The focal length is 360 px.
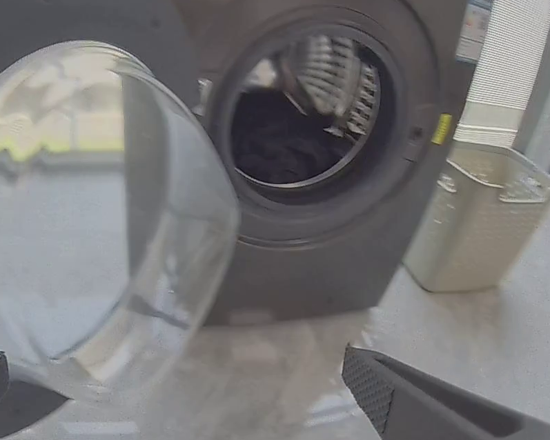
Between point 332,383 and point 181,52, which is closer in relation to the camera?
point 181,52

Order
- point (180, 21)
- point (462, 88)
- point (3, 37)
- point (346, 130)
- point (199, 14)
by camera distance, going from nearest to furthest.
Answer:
point (3, 37)
point (180, 21)
point (199, 14)
point (462, 88)
point (346, 130)

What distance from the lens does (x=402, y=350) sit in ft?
2.743

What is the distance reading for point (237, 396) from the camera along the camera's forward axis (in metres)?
0.658

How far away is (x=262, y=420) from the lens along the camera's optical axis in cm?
63.2

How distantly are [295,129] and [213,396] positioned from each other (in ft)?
1.747

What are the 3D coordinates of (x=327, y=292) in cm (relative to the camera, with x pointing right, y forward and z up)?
(11.6, 79.5, -15.6)

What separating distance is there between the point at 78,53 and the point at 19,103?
2.32 inches

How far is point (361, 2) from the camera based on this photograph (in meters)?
0.448

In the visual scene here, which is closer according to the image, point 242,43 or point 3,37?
point 3,37

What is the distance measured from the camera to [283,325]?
824 mm

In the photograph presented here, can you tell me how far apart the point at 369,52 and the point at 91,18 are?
0.430m

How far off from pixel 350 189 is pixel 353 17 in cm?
29.4

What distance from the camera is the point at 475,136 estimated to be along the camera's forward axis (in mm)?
1833

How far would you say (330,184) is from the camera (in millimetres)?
678

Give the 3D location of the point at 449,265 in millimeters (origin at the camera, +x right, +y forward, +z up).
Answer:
(464, 950, -124)

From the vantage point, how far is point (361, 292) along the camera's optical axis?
0.835 m
